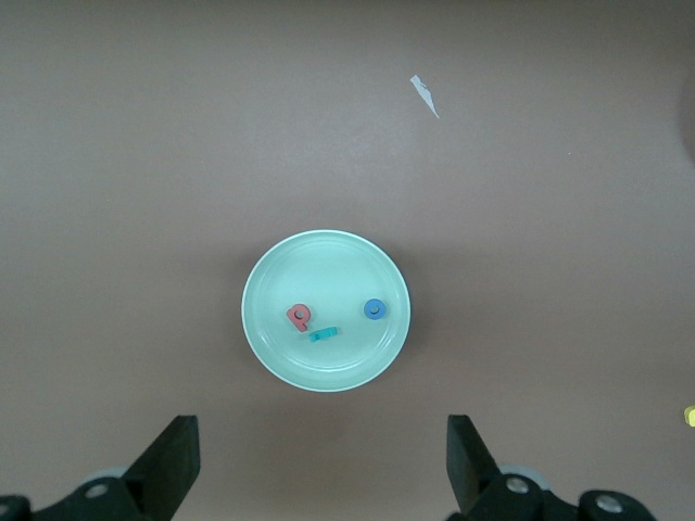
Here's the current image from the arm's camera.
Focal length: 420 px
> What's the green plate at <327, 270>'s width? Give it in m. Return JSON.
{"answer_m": 0.197}
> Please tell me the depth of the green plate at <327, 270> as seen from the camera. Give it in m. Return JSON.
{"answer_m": 0.507}
